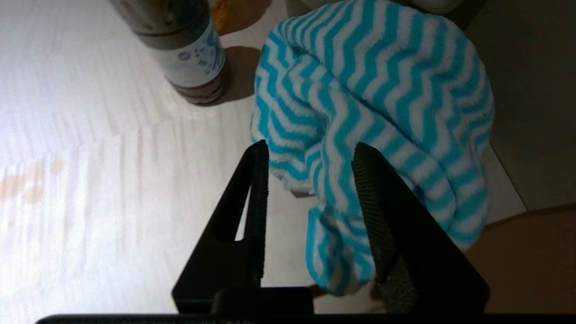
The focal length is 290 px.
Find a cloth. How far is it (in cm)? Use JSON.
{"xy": [372, 79], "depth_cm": 19.8}
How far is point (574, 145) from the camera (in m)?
0.21
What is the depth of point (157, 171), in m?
0.30
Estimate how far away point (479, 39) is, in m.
0.26
